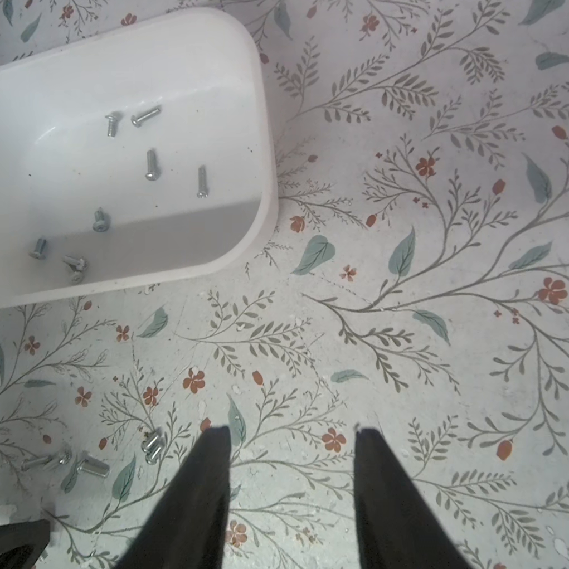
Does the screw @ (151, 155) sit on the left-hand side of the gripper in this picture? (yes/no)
Yes.
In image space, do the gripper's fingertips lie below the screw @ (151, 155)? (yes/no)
Yes.
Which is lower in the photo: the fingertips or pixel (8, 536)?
Pixel (8, 536).
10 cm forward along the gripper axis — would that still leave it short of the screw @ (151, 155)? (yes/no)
Yes.
